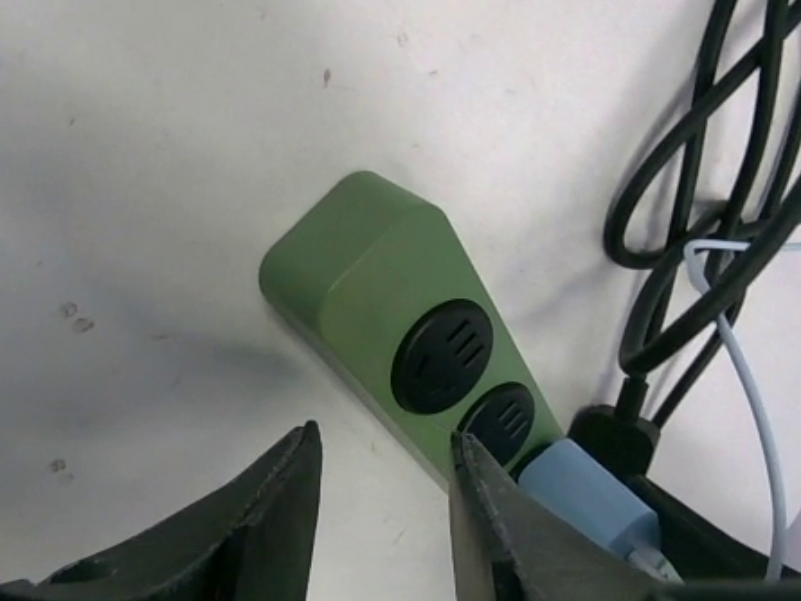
What's the minimum gripper opening that fits around the green adapter at (371, 276) (mm)? Tell me briefly.
=> Something like 45 millimeters.
